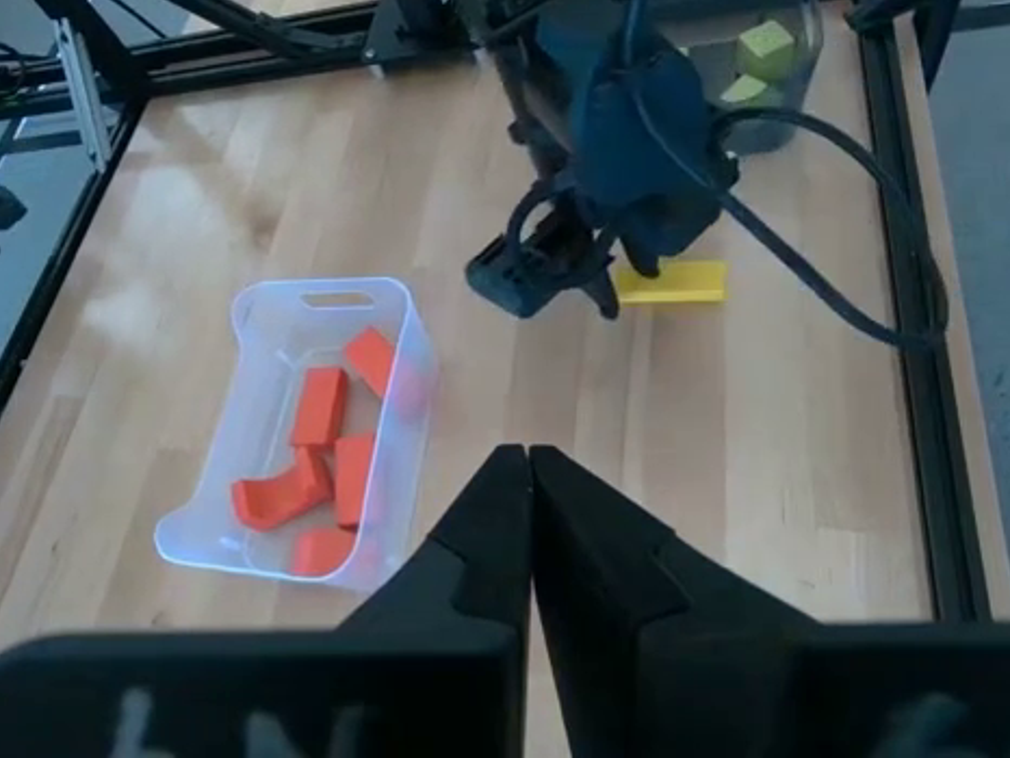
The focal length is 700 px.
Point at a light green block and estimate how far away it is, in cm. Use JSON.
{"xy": [768, 42], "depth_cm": 52.5}
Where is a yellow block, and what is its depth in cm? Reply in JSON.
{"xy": [688, 282], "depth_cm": 47.9}
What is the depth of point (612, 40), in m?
0.292
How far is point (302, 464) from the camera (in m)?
0.475
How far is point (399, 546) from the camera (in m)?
0.457
